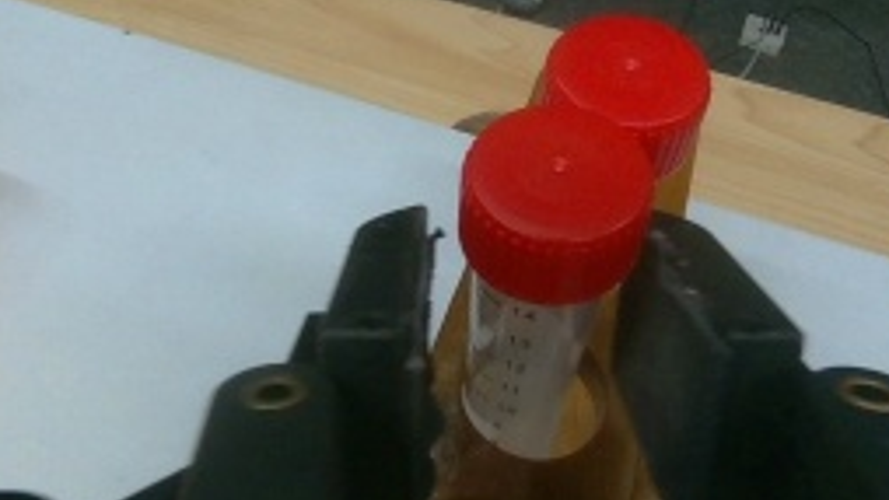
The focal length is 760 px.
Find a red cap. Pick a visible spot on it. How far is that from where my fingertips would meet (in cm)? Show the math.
Where the fingertips would meet: pixel (510, 277), depth ≈ 11.2 cm
Red cap: pixel (558, 173), depth ≈ 6.7 cm
Forward = object depth - fingertip depth = 6.7 - 11.2 = -4.5 cm
Right of the fingertips ≈ 0.1 cm
Down from the fingertips ≈ -1.2 cm
Straight-line distance = √(forward² + right² + down²) = √((-4.5)² + 0.1² + (-1.2)²) = 4.7 cm
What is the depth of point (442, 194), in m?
0.252
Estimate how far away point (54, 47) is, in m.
0.286
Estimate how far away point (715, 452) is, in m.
0.073
